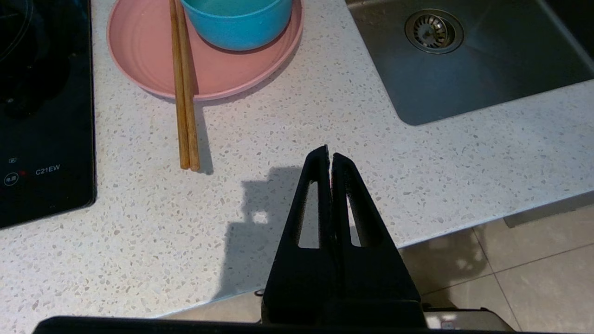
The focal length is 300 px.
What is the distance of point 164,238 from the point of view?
25.5 cm

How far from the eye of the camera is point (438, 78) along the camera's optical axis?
564 mm

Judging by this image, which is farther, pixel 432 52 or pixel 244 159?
pixel 432 52

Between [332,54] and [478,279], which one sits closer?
[332,54]

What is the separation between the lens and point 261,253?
0.816ft

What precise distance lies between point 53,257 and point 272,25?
0.28 m

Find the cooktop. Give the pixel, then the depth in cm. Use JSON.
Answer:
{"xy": [44, 139], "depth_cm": 28.6}

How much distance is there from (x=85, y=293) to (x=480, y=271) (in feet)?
3.56

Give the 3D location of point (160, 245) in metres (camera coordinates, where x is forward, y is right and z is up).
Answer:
(0.253, -0.117, -0.064)

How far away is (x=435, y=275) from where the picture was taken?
97.1cm

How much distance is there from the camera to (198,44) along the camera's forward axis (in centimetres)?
31.8

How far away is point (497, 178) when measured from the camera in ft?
0.87

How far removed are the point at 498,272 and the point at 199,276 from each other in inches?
41.78

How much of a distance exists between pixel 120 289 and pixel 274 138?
181 mm

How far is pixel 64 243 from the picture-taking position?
0.26m

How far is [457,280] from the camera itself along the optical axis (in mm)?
964

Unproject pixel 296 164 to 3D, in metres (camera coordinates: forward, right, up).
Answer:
(0.277, -0.002, 0.006)

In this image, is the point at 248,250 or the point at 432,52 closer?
the point at 248,250
